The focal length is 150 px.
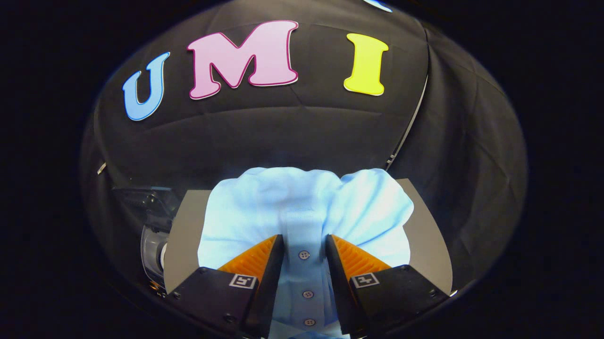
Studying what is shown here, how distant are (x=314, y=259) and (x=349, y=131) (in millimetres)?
523

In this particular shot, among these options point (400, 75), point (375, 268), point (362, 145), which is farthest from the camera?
point (362, 145)

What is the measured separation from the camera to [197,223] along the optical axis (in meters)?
0.16

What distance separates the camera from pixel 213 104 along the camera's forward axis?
375 mm

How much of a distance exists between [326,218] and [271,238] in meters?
0.06

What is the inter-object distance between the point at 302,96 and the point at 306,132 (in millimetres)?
145

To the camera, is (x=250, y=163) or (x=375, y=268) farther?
(x=250, y=163)

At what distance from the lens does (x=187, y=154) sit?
484mm

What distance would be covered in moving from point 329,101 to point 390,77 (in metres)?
0.26

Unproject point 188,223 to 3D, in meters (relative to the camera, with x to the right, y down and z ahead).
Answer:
(-0.160, 0.075, 0.155)

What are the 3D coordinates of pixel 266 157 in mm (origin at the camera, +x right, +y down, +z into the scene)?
(-149, -81, 571)

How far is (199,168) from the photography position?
1.801 feet

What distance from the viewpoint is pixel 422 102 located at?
43.5 centimetres

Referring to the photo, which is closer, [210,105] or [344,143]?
[210,105]

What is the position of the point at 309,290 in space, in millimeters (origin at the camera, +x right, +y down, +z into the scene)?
(3, 114, 98)

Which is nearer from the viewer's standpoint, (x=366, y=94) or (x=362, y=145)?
(x=366, y=94)

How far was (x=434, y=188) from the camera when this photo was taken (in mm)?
524

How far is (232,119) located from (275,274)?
0.50 m

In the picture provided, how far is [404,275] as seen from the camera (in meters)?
0.06

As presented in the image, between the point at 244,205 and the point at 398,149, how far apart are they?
2.383 ft

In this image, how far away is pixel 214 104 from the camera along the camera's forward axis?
37.7 centimetres

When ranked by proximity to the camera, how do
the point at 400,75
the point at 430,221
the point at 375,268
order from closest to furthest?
1. the point at 375,268
2. the point at 430,221
3. the point at 400,75

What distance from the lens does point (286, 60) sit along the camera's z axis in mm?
317
